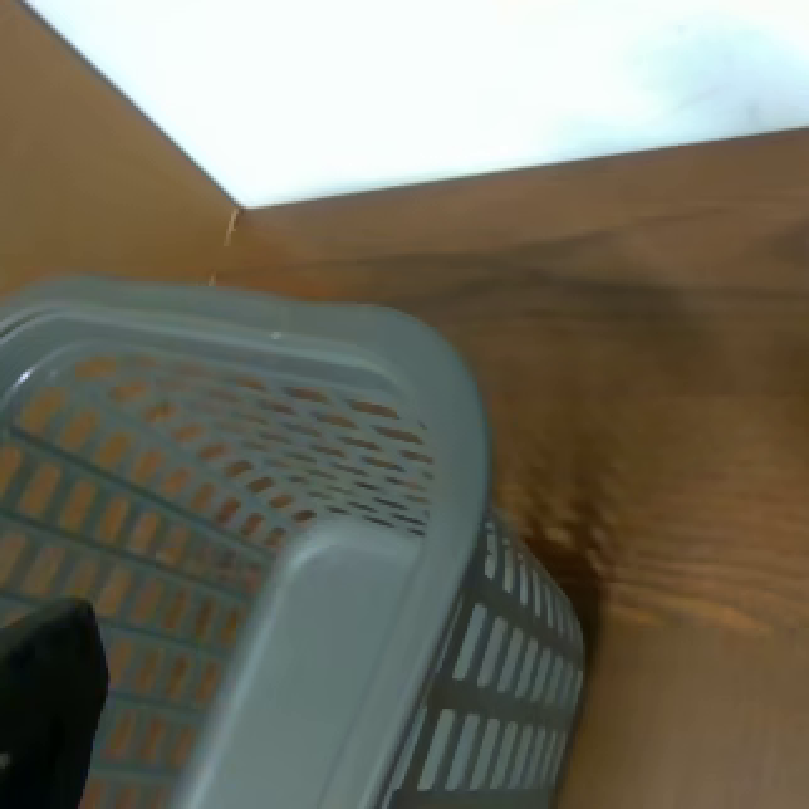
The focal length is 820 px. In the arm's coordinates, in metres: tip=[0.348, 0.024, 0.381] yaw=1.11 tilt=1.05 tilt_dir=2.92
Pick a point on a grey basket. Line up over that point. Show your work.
Grey basket: pixel (189, 456)
Going straight down, the gripper lands at: (776, 800)
Offset right in the picture: about -0.283 m
Offset up in the picture: about 0.174 m
Picture right, in the arm's axes = (cos(yaw), sin(yaw)) = (cos(1.11), sin(1.11)) = (0.445, 0.896)
Picture up, in the arm's axes = (-sin(yaw), cos(yaw)) = (-0.896, 0.445)
Move = offset right * picture right + offset up * picture up = -0.283 * (0.445, 0.896) + 0.174 * (-0.896, 0.445) = (-0.282, -0.176) m
Goal = tip + move = (0.348, 0.024) + (-0.282, -0.176) = (0.066, -0.152) m
Distance to move = sqrt((-0.282)^2 + (-0.176)^2) = 0.332 m
Lined up before moving (within 0.02 m)? 0.332 >= 0.02, so no
